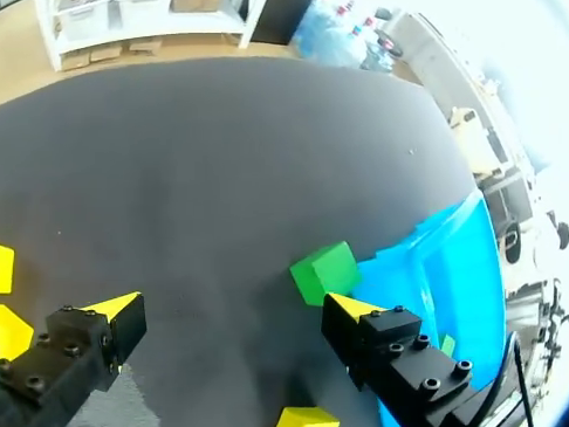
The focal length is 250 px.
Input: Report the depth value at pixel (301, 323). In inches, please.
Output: 6.1 in.
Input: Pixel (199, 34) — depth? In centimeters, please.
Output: 114.2 cm.
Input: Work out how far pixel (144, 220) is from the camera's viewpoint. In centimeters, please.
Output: 13.1 cm.
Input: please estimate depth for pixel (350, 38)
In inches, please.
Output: 41.8 in.
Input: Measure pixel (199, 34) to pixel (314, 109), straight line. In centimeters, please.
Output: 144.2 cm.
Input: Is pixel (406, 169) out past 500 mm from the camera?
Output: No.
